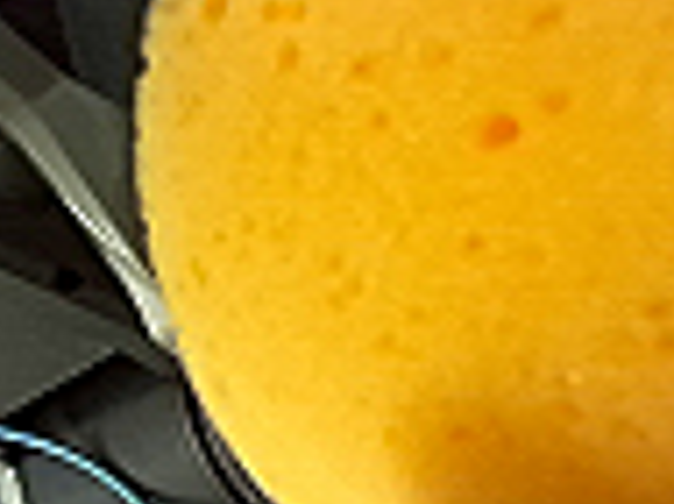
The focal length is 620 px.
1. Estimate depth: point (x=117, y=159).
About 0.22 m.
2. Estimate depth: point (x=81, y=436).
About 0.25 m.
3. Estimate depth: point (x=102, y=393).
About 0.24 m.
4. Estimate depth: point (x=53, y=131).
About 0.21 m.
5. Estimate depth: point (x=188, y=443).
About 0.22 m.
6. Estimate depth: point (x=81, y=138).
About 0.22 m.
